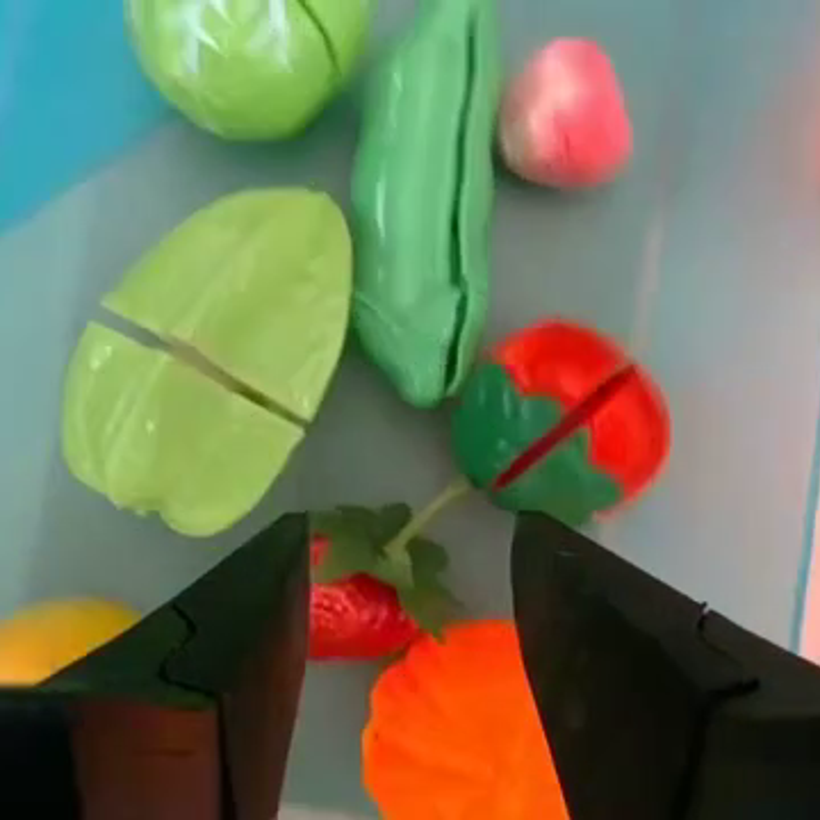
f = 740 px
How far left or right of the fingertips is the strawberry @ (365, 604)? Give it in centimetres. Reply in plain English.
0.7 cm to the left or so.
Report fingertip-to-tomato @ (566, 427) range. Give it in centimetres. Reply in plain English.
Estimated at 5.0 cm.
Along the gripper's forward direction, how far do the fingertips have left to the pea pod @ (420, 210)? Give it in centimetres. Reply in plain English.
6.7 cm forward.
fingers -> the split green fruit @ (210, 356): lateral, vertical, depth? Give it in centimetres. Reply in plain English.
Move the gripper 3.6 cm to the left, 1.9 cm up and 3.8 cm forward.
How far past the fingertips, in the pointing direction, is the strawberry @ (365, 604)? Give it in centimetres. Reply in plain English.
3.3 cm.
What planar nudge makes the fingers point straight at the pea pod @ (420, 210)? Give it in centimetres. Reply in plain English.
You'd go 0.5 cm to the right and 4.3 cm up.
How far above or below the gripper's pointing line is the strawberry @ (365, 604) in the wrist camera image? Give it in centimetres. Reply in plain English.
That's 3.3 cm down, gripper frame.
